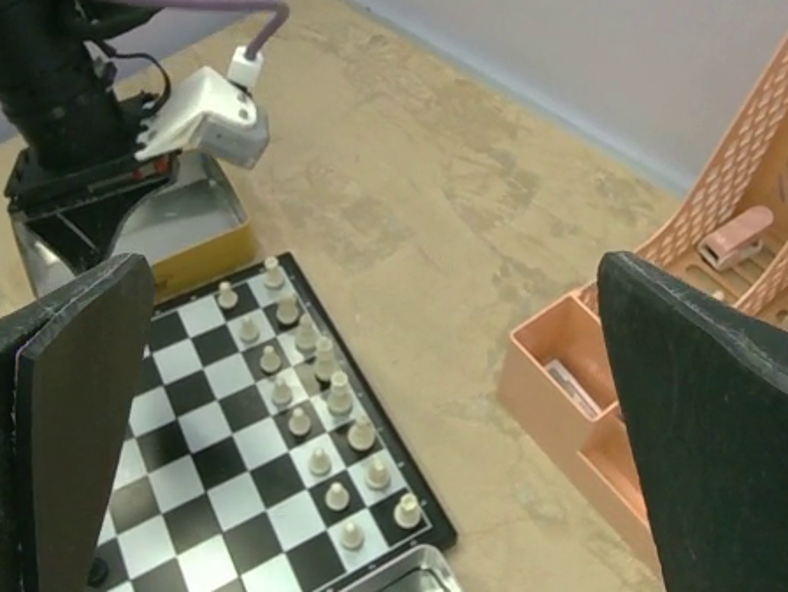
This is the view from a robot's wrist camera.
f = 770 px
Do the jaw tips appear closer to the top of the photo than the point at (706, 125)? no
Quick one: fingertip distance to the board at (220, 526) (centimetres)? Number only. 44.2
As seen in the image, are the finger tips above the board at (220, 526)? yes
